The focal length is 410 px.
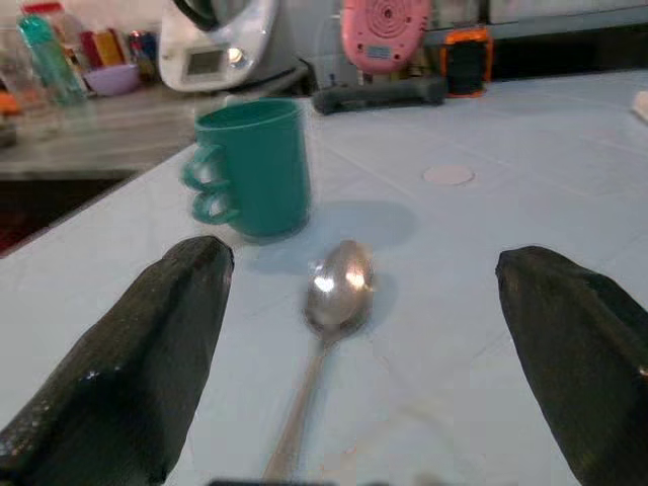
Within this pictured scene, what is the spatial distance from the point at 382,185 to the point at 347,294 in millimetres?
172

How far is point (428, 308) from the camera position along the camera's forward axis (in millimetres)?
232

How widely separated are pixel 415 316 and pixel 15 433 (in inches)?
7.85

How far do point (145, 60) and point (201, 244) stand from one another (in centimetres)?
124.5

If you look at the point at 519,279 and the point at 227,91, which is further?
the point at 227,91

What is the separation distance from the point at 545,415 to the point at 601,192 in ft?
0.98

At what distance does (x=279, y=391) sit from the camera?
197mm

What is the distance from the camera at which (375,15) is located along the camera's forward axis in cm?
61.3

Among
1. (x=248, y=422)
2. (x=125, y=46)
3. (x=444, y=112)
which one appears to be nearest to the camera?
(x=248, y=422)

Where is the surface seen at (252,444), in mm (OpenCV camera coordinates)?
(-30, 89, 175)

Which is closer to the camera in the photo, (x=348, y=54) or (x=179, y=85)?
(x=348, y=54)

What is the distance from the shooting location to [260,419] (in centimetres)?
18.5

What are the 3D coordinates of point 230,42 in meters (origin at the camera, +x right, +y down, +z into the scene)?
(-0.191, -0.408, 0.853)

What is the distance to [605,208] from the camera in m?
0.30

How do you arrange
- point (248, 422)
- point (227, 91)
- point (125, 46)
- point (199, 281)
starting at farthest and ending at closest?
point (125, 46) → point (227, 91) → point (248, 422) → point (199, 281)

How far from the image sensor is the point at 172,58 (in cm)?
90.9

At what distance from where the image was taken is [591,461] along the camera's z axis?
69 millimetres

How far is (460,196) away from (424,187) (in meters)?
0.04

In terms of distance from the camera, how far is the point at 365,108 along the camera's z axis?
622 millimetres

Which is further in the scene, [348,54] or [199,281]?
[348,54]

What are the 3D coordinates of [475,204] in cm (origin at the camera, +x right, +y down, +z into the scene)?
(12.3, -2.7, 32.8)

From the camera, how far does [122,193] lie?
46.3 centimetres

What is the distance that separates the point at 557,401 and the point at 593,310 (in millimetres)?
22
